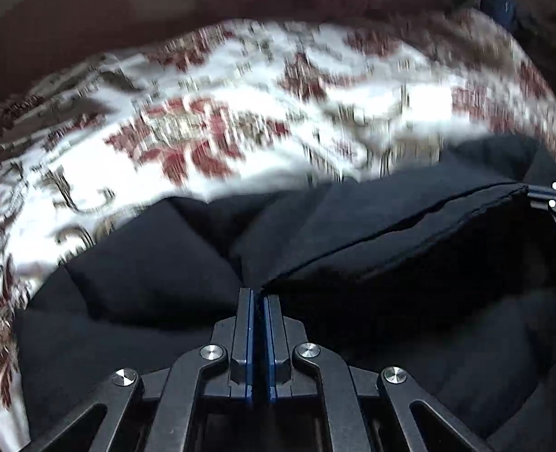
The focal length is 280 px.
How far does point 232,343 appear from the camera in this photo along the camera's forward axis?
0.276ft

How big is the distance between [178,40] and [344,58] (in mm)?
364

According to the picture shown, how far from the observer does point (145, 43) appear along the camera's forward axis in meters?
0.660

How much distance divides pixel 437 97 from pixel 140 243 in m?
0.400

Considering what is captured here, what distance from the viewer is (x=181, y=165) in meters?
0.246

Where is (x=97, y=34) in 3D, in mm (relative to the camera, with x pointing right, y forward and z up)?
(-538, 576, 591)

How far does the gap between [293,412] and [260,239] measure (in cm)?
11.0

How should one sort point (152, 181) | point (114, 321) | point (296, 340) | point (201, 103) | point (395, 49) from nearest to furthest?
1. point (296, 340)
2. point (114, 321)
3. point (152, 181)
4. point (201, 103)
5. point (395, 49)

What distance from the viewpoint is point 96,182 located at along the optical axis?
0.227 metres

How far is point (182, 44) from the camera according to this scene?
1.608ft

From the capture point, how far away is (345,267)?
11.9 centimetres

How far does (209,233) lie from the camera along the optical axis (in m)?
0.170

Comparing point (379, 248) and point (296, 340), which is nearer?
point (296, 340)

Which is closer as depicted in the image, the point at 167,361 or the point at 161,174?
the point at 167,361

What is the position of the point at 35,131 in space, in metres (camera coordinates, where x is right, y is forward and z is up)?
(-0.512, 0.407, 0.205)

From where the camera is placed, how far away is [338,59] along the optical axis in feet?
1.656

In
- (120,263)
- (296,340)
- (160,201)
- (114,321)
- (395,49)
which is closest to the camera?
(296,340)

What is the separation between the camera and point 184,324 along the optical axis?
130 mm

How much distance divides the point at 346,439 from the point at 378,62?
2.119 ft

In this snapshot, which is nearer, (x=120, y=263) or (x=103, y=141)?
(x=120, y=263)

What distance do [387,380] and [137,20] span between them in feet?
3.162

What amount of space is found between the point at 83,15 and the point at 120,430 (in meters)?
0.984

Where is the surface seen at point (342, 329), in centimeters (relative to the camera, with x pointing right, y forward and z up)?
(3.3, 13.2, -5.2)
